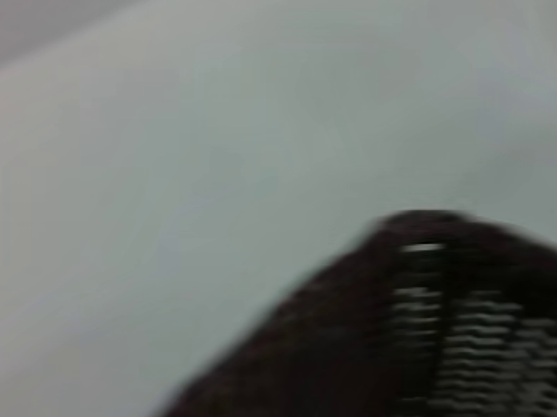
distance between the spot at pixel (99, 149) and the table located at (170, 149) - 37 mm
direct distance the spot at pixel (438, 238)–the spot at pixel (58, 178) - 213 mm
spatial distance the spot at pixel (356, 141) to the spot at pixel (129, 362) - 189 mm
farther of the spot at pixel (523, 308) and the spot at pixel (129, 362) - the spot at pixel (129, 362)
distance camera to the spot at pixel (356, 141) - 518 mm
